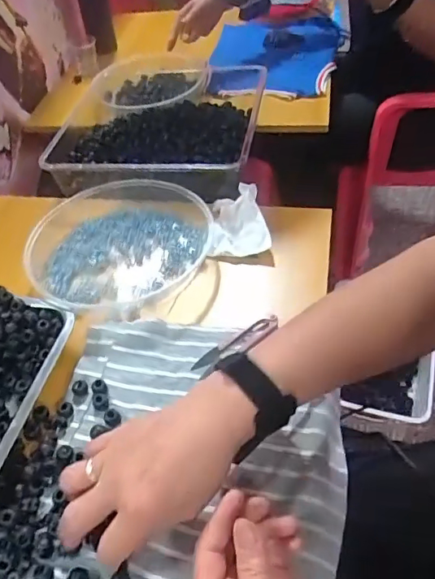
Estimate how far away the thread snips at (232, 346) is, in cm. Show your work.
Endpoints: (193, 371), (277, 319)
Real size: about 10.1 cm
Size in the image = sqrt((277 - 193)^2 + (371 - 319)^2) = 99 px
Focal length: about 520 px
Depth = focal length * real size / size in the image = 520 * 10.1 / 99 = 53.1 cm
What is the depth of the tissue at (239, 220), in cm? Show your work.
Endpoints: (240, 183), (240, 258)
Real size: about 9.4 cm
Size in the image = 258 - 183 = 75 px
Depth = focal length * real size / size in the image = 520 * 9.4 / 75 = 65.2 cm
